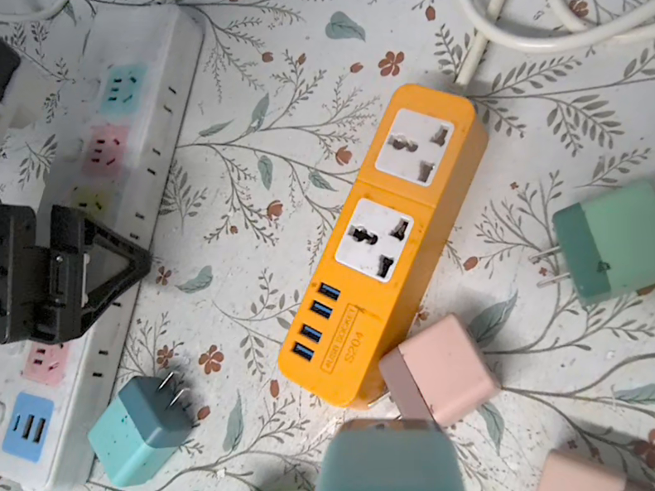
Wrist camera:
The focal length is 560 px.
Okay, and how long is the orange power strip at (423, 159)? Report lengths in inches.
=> 6.2 in
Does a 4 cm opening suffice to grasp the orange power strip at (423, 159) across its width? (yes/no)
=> no
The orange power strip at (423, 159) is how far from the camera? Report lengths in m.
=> 0.285 m
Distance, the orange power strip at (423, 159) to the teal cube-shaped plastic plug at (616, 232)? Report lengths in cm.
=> 9.9 cm
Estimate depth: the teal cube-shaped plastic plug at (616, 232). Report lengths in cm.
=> 24.8 cm
